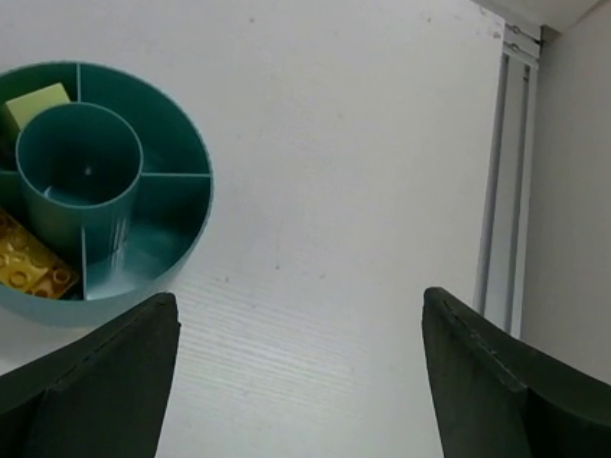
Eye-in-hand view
Of the bowl at [166, 203] and the metal rail at [502, 180], the more remote from the camera is the metal rail.
The surface at [274, 12] lies at roughly 53.2 cm from the camera.
Weighing the surface at [428, 90] against the surface at [90, 252] for camera distance, the nearer is the surface at [90, 252].
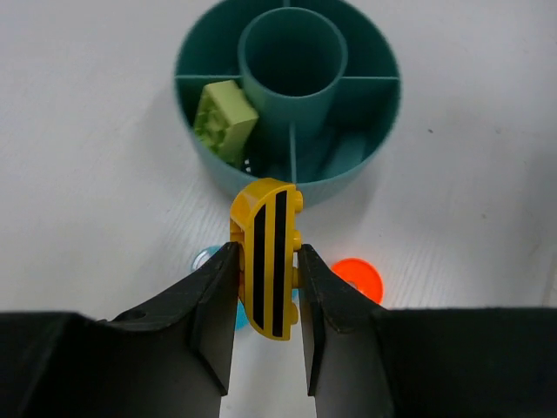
Of the light green brick at [224, 120] and the surface at [521, 49], the more remote from the camera is the surface at [521, 49].
The surface at [164, 66] lies at roughly 32.0 cm from the camera.
Weighing the surface at [522, 90] against the surface at [70, 225] for camera distance, the nearer is the surface at [70, 225].
